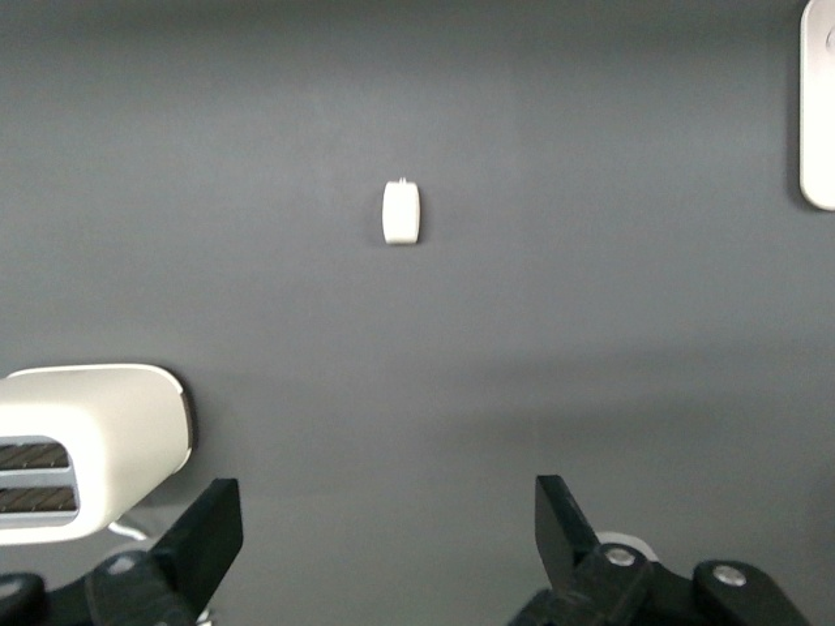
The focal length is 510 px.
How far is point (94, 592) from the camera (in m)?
0.099
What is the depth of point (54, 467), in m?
0.459
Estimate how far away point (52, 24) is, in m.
0.543
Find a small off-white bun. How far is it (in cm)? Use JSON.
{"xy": [403, 213], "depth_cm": 52.9}
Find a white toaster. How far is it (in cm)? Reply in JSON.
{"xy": [90, 442], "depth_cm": 43.6}
